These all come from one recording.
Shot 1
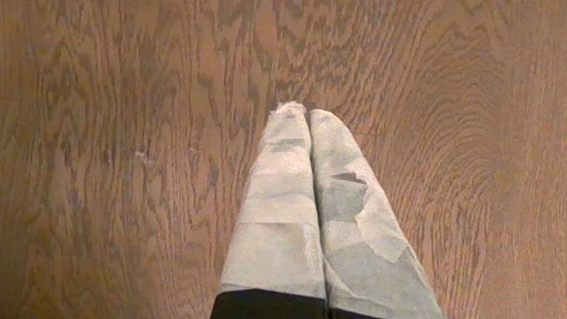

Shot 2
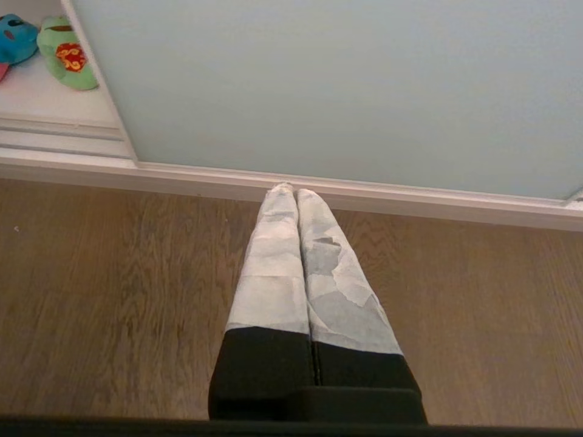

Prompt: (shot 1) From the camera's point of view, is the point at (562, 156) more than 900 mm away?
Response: No.

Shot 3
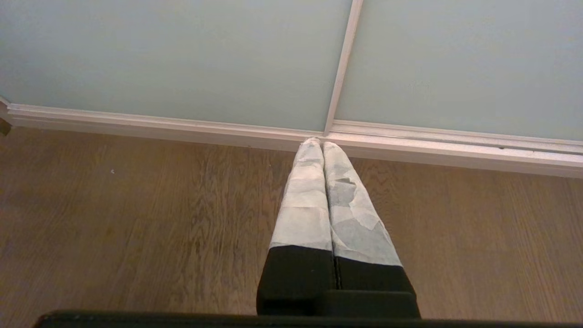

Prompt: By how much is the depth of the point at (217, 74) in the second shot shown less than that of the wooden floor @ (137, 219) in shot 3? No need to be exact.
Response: 179 mm.

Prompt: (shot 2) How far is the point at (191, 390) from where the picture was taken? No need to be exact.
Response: Around 617 mm.

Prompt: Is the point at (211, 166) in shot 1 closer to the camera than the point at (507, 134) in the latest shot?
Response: Yes.

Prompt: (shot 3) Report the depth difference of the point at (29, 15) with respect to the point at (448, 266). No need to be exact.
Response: Around -192 mm.

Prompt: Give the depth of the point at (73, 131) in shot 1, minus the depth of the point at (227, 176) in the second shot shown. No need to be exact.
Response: -173 mm.

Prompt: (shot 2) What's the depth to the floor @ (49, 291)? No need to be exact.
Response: Around 654 mm.

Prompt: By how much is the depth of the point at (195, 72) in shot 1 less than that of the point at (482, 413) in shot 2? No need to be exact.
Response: 115 mm.

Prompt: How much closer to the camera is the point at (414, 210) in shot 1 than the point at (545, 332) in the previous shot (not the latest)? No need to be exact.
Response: 164 mm.

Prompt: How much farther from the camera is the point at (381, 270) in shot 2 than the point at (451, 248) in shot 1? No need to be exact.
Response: 161 mm.

